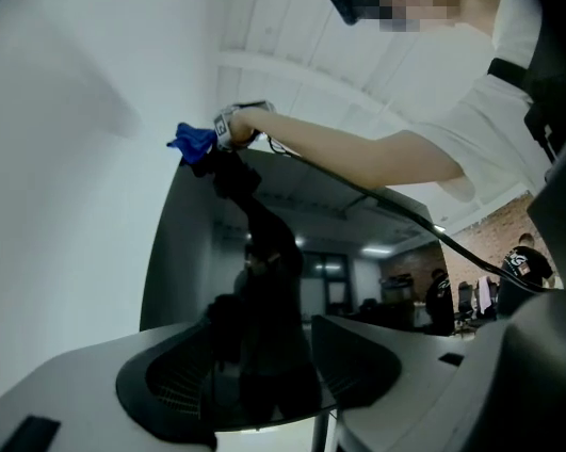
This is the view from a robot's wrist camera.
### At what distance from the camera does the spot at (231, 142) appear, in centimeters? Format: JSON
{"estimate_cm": 32.6}

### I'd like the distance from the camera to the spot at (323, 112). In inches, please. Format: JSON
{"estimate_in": 57.3}

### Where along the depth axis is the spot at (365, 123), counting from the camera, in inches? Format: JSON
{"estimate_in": 60.7}

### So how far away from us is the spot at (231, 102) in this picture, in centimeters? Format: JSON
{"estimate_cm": 127.2}

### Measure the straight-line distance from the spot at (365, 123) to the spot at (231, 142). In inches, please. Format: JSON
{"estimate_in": 72.2}

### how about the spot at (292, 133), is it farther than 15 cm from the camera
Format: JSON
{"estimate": true}

